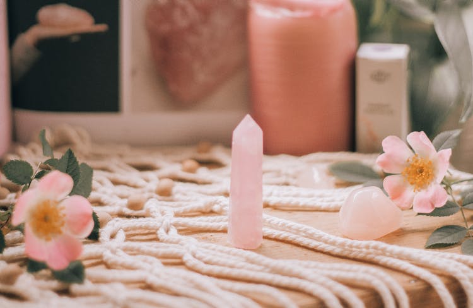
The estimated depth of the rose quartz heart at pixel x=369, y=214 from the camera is 0.591 meters.
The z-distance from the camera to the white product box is 0.749 meters.
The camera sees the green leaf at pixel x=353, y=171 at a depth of 0.684 meters.
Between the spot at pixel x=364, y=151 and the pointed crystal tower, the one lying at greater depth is the spot at pixel x=364, y=151.
